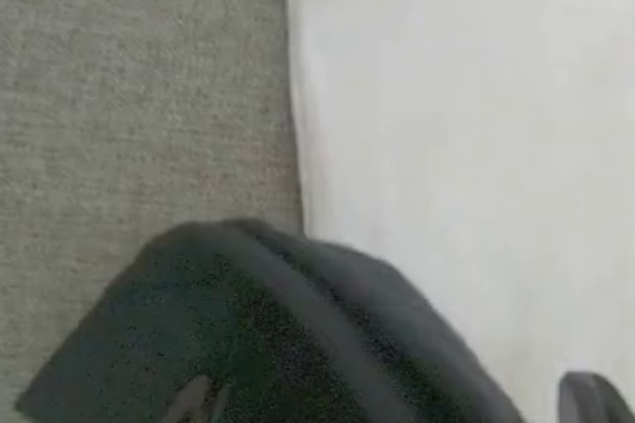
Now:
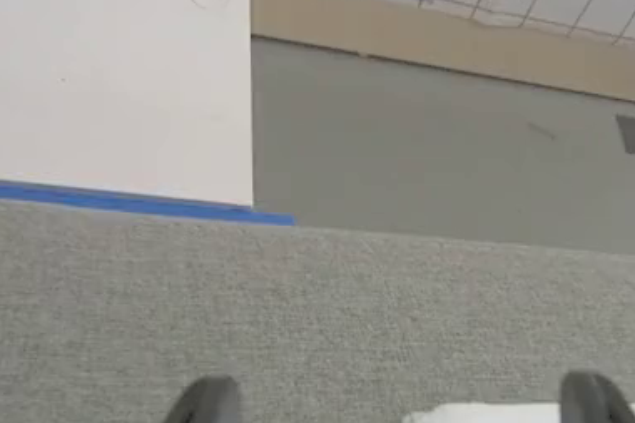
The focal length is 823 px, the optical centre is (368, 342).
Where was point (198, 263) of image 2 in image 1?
out of view
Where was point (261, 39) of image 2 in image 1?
out of view
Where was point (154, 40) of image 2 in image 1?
out of view
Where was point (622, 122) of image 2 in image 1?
out of view
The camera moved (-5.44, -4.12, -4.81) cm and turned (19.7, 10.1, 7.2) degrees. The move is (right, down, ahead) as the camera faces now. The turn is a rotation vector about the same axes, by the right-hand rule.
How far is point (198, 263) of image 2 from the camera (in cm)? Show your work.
Match in image 1: out of view, so can't triangulate
Estimated depth ~ 21.8 cm
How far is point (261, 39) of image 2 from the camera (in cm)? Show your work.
Match in image 1: out of view, so can't triangulate
Estimated depth ~ 75.7 cm
